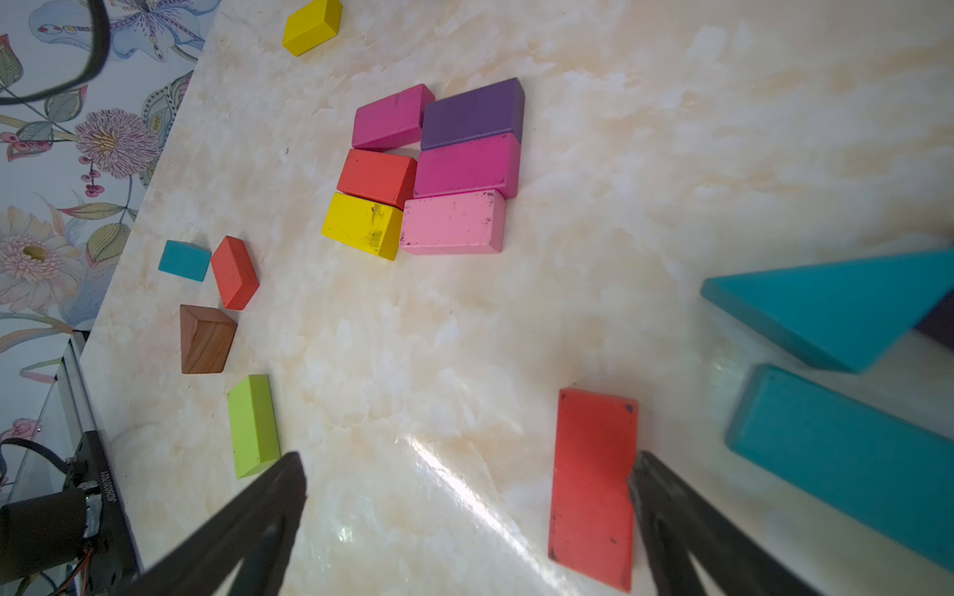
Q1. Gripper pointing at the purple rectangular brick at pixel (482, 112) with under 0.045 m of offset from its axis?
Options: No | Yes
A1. No

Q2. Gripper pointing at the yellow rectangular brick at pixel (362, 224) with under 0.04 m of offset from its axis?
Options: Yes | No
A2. No

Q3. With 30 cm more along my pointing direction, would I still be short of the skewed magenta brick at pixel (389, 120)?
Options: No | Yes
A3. No

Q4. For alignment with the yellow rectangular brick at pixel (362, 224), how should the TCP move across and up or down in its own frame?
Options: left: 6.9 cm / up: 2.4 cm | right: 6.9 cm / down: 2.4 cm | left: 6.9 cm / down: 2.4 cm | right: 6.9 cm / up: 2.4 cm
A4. left: 6.9 cm / up: 2.4 cm

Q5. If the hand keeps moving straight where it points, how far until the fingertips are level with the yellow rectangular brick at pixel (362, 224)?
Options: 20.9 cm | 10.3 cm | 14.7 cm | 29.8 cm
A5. 14.7 cm

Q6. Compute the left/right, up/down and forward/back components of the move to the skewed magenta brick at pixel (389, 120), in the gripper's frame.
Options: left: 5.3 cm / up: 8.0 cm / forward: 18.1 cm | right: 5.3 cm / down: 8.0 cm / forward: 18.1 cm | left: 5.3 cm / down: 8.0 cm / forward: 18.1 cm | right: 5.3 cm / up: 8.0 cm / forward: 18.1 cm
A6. left: 5.3 cm / up: 8.0 cm / forward: 18.1 cm

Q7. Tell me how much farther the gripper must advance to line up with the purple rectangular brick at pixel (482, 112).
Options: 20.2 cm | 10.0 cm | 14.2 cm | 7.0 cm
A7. 14.2 cm

